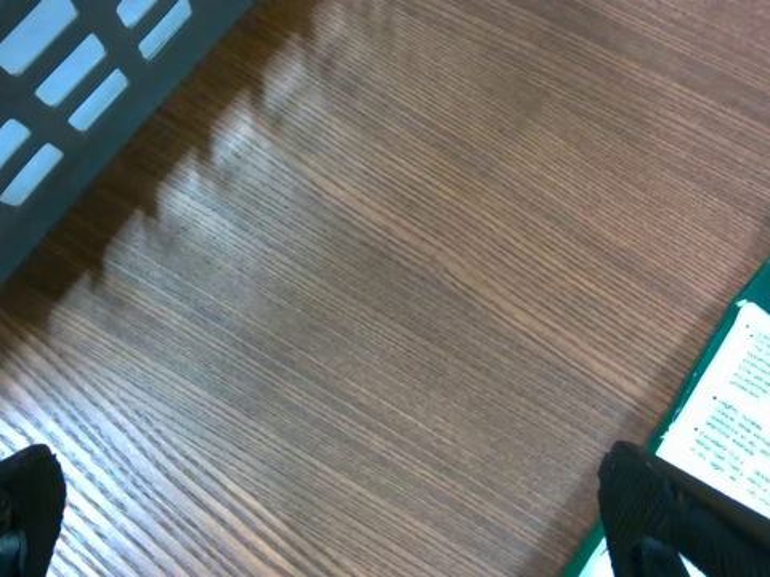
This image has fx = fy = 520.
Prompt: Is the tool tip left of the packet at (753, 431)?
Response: Yes.

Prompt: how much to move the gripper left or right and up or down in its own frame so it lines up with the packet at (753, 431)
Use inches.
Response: Right by 6.5 in; down by 2.6 in.

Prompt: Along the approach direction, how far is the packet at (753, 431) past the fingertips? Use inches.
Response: 3.4 in.

